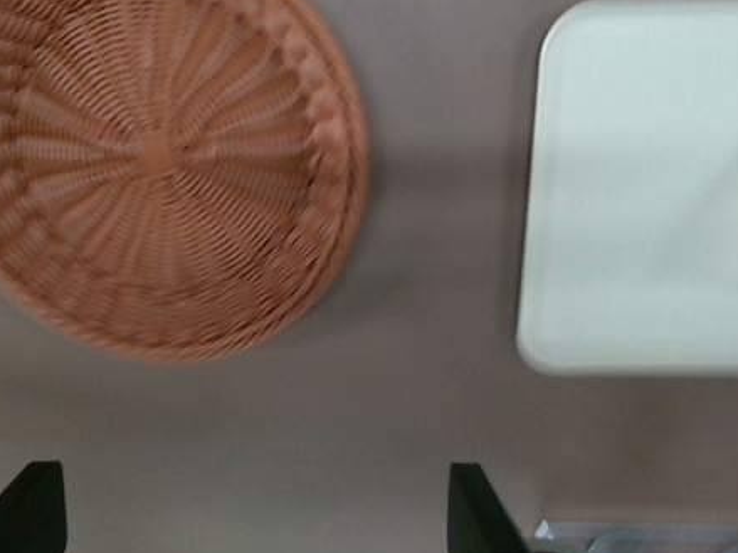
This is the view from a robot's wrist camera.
- Where along the depth axis is point 484,377, counting from the camera? No need to be exact.
- 21 inches
- What distance is there between the basket seen at 153,135 and point 316,167? No need to be exact.
- 5 inches
- Is point 216,503 nearer the camera than the basket seen at 153,135 is? (Y/N)
- N
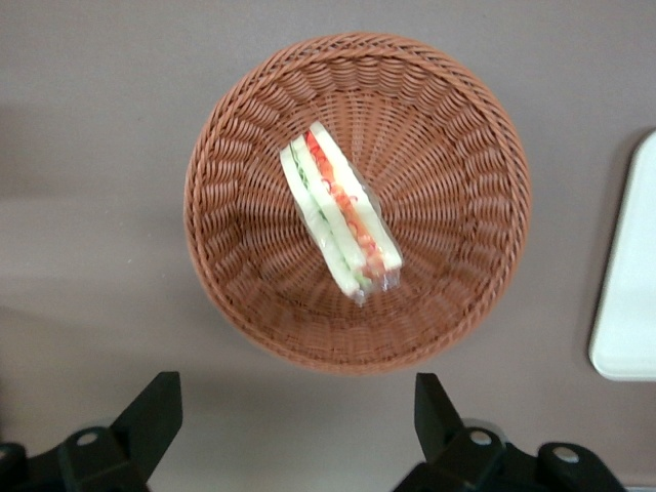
- Where along the depth axis is the sandwich seen at 339,212, counting from the camera? No need to be exact.
- 11 inches
- What distance is there between the sandwich seen at 339,212 and point 86,49? No need to be exact.
- 11 inches
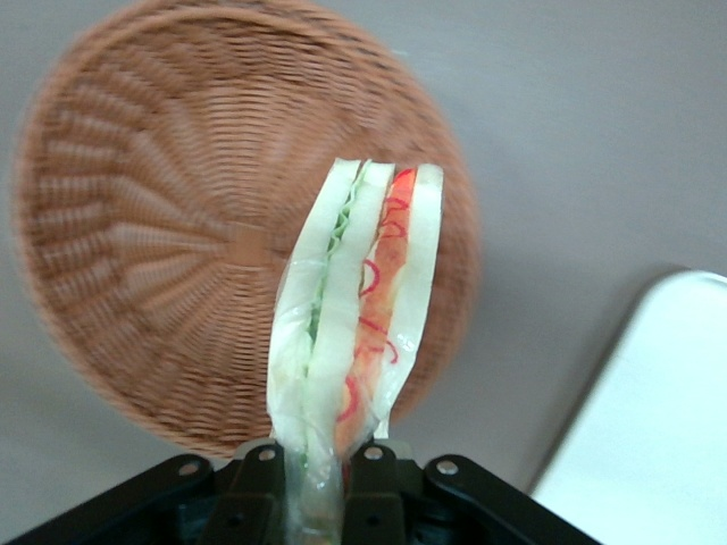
- Where along the depth axis is the wrapped sandwich seen at 364,329, counting from the camera? No need to be exact.
- 5 inches
- What distance is there between the wrapped sandwich seen at 364,329 and the empty basket seen at 149,227? No need to be exact.
- 9 inches
